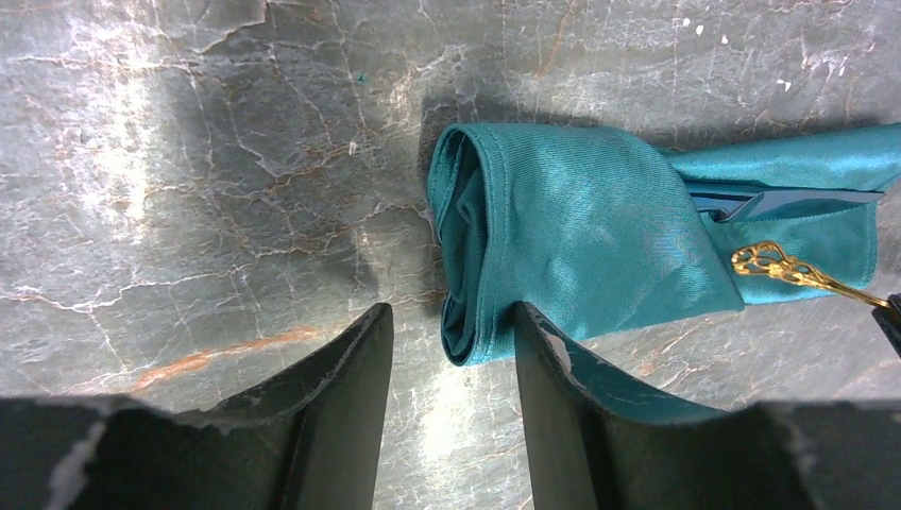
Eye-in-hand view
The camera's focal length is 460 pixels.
The golden utensil at (759, 259) lies ahead of the gripper tips, along the gripper axis, by 52 mm.
The left/right gap between the gripper fingers and the golden utensil at (759, 259) measures 143 mm right.
